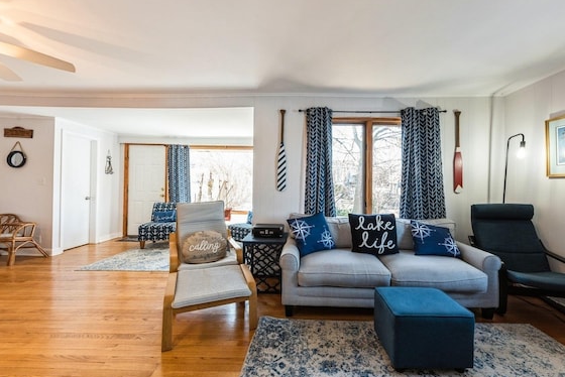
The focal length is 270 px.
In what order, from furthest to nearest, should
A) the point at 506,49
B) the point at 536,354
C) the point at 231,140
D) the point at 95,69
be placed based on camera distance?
the point at 231,140, the point at 95,69, the point at 506,49, the point at 536,354

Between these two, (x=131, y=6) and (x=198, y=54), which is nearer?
(x=131, y=6)

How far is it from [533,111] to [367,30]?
243cm

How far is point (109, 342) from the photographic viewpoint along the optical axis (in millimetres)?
2098

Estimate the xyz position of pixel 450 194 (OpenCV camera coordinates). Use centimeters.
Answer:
(226, 7, 352)

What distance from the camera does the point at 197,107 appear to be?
3697 millimetres

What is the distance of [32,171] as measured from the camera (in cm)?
447

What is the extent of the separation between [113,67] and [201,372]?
9.85 feet

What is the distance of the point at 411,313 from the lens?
1709 mm

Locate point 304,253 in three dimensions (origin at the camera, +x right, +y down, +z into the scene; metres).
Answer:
(0.23, 0.67, 2.77)

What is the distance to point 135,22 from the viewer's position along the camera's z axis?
2088 mm

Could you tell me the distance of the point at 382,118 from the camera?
11.7 feet

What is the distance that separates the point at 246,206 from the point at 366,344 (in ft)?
15.2

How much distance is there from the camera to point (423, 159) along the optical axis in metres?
3.42

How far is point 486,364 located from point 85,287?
152 inches

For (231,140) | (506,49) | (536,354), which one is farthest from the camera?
(231,140)

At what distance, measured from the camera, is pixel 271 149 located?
359 cm

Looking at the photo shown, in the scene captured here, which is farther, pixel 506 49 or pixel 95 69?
pixel 95 69

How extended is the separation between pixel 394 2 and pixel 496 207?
249cm

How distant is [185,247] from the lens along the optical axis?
9.15 ft

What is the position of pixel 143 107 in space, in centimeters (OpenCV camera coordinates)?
(-192, -114, 379)

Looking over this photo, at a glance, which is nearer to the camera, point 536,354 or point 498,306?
point 536,354

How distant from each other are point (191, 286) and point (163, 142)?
4685mm
